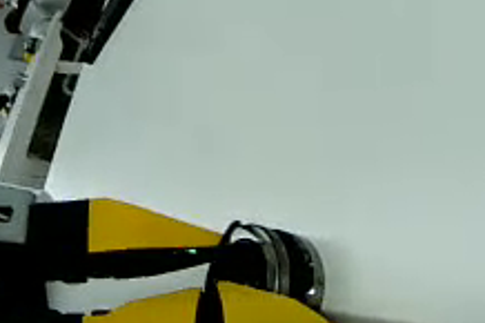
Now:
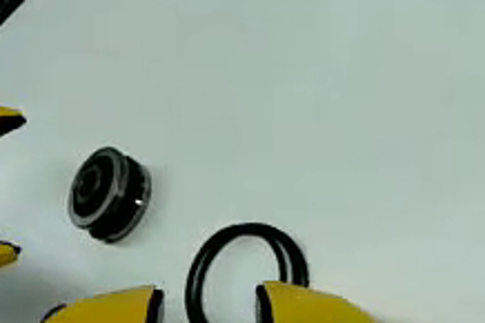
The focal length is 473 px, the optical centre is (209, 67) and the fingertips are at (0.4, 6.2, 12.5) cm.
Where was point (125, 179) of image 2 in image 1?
[286, 265]
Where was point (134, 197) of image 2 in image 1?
[305, 286]
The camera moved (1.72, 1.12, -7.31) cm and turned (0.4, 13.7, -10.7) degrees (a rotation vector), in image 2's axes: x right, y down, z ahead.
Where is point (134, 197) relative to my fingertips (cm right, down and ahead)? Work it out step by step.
Same point in image 1: (305, 286)
Lens distortion: too large to triangulate
Depth ≈ 20.4 cm
Right of the camera ≈ -3.3 cm
Down from the camera ≈ 5.8 cm
From the fingertips = (right, down, depth) - fingertips = (-3.3, 5.8, 20.4) - (0.4, 6.2, 12.5) = (-3.7, -0.4, 7.9) cm
Between the fingers? no
